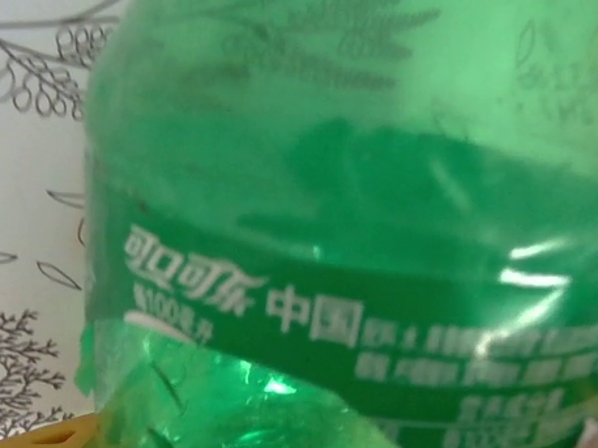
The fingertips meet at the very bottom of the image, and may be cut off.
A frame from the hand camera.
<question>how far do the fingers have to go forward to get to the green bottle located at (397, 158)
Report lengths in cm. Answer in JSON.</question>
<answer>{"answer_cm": 1.9}</answer>
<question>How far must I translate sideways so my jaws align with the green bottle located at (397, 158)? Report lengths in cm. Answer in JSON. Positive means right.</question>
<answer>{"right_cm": 1.5}</answer>
